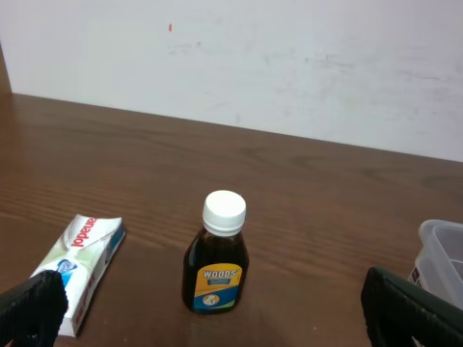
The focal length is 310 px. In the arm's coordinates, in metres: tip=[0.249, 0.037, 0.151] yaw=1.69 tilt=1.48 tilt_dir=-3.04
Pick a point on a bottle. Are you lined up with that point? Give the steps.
Bottle: pixel (216, 260)
Going straight down, the gripper lands: below the image
Error right in the image ≈ 0.017 m
Error up in the image ≈ 0.101 m
Image right, in the arm's axes = (cos(yaw), sin(yaw)) = (cos(1.69), sin(1.69)) = (-0.119, 0.993)
Image up, in the arm's axes = (-sin(yaw), cos(yaw)) = (-0.993, -0.119)
Move = error right * image right + error up * image up = 0.017 * (-0.119, 0.993) + 0.101 * (-0.993, -0.119) = (-0.102, 0.005) m
Target = tip + move = (0.249, 0.037) + (-0.102, 0.005) = (0.147, 0.042) m
Length of the move = sqrt((-0.102)^2 + 0.005^2) = 0.102 m
Lined up (within 0.02 m)? 0.102 >= 0.02, so no
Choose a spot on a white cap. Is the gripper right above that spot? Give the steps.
White cap: pixel (225, 202)
Going straight down, the gripper lands: below the image
Error right in the image ≈ 0.019 m
Error up in the image ≈ 0.114 m
Image right, in the arm's axes = (cos(yaw), sin(yaw)) = (cos(1.69), sin(1.69)) = (-0.119, 0.993)
Image up, in the arm's axes = (-sin(yaw), cos(yaw)) = (-0.993, -0.119)
Move = error right * image right + error up * image up = 0.019 * (-0.119, 0.993) + 0.114 * (-0.993, -0.119) = (-0.115, 0.005) m
Target = tip + move = (0.249, 0.037) + (-0.115, 0.005) = (0.134, 0.042) m
Length of the move = sqrt((-0.115)^2 + 0.005^2) = 0.115 m
Lined up (within 0.02 m)? 0.115 >= 0.02, so no
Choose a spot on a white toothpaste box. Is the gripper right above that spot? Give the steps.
White toothpaste box: pixel (79, 256)
Going straight down, the gripper lands: below the image
Error right in the image ≈ -0.096 m
Error up in the image ≈ 0.128 m
Image right, in the arm's axes = (cos(yaw), sin(yaw)) = (cos(1.69), sin(1.69)) = (-0.119, 0.993)
Image up, in the arm's axes = (-sin(yaw), cos(yaw)) = (-0.993, -0.119)
Move = error right * image right + error up * image up = -0.096 * (-0.119, 0.993) + 0.128 * (-0.993, -0.119) = (-0.116, -0.111) m
Target = tip + move = (0.249, 0.037) + (-0.116, -0.111) = (0.133, -0.074) m
Length of the move = sqrt((-0.116)^2 + (-0.111)^2) = 0.161 m
Lined up (within 0.02 m)? 0.161 >= 0.02, so no
